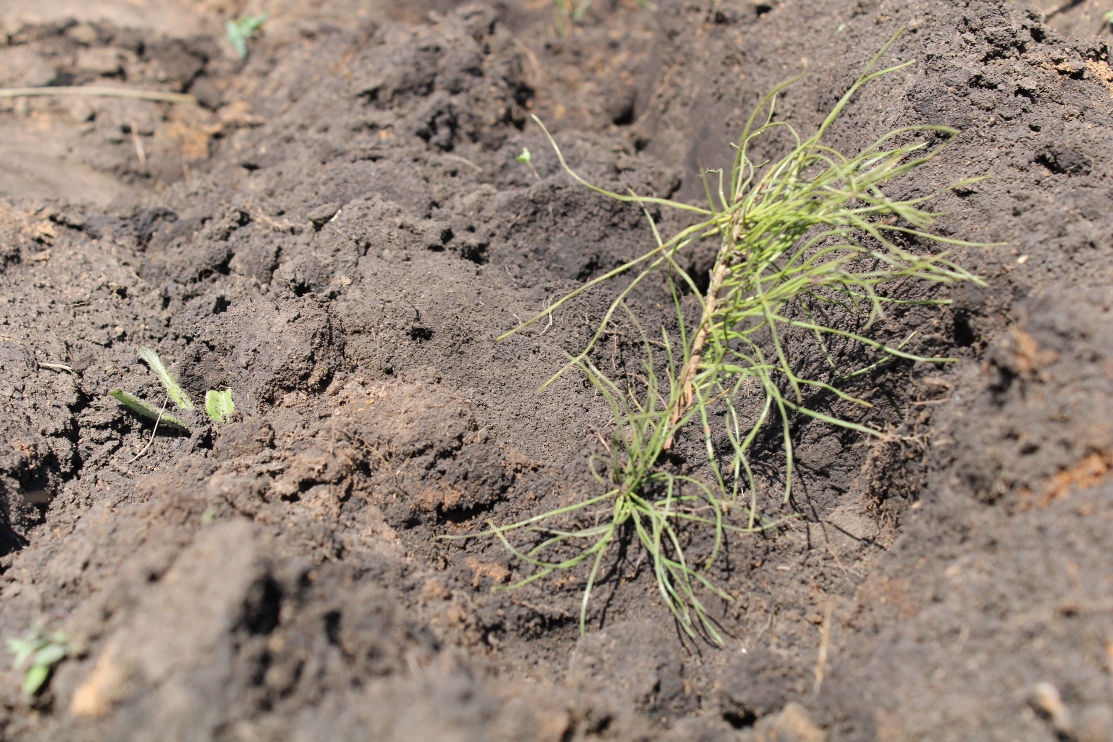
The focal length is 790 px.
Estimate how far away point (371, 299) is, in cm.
23.1
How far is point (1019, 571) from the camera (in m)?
0.153
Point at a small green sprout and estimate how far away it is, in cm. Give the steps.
Position in the image: (177, 395)
Edges: (112, 389), (232, 413)
Size in the image = √((232 − 112)² + (413 − 389)²) = 122 px
Real size ≈ 3.4 cm
Depth = focal length × real size ÷ size in the image = 790 × 3.4 ÷ 122 = 22.0 cm
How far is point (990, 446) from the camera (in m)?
0.171
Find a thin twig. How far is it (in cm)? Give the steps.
Position in the image: (824, 646)
Edges: (816, 694), (830, 600)
Size in the image = √((830 − 816)² + (694 − 600)²) = 95 px
Real size ≈ 2.1 cm
Depth = focal length × real size ÷ size in the image = 790 × 2.1 ÷ 95 = 17.5 cm
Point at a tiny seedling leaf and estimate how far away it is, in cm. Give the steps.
Position in the image: (149, 410)
Edges: (109, 392), (188, 429)
Size in the image = √((188 − 109)² + (429 − 392)²) = 87 px
Real size ≈ 2.4 cm
Depth = focal length × real size ÷ size in the image = 790 × 2.4 ÷ 87 = 21.8 cm
